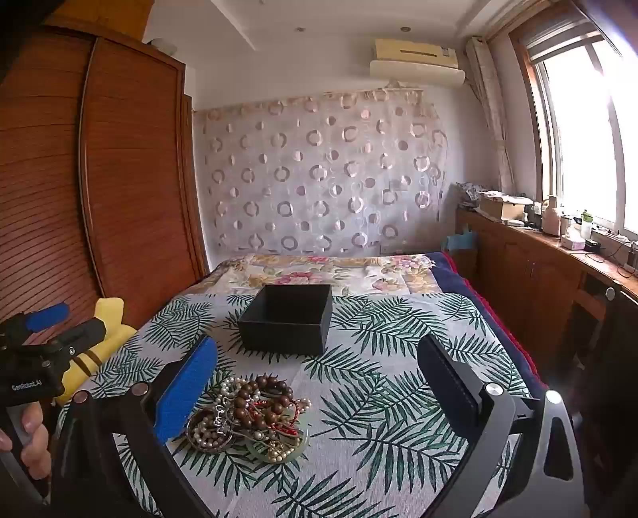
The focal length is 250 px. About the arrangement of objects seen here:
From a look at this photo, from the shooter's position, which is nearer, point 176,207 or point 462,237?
point 176,207

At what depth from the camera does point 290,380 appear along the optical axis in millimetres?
306

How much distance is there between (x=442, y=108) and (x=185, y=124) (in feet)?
7.047

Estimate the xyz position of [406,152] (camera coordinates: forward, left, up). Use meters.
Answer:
(1.913, -0.793, 1.039)

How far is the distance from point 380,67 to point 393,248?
1.698 metres

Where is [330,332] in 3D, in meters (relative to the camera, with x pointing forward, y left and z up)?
(0.401, -0.021, -0.107)

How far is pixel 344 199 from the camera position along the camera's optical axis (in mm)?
2140

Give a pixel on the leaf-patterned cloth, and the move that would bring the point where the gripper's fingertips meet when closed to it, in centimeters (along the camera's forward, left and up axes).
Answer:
(379, 399), offset (13.1, -7.3, -12.1)

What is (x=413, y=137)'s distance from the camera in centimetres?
185.7

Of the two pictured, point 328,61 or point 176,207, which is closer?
point 176,207

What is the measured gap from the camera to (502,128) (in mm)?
1385

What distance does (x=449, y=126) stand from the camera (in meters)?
1.772

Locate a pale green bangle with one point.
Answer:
(304, 442)

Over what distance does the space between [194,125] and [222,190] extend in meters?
0.807

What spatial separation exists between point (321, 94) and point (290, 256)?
1.512m

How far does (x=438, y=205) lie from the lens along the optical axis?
2040 mm

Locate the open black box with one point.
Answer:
(289,319)

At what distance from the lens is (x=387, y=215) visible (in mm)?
2142

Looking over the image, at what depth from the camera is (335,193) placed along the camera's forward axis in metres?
2.130

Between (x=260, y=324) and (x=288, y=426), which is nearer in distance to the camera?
(x=288, y=426)
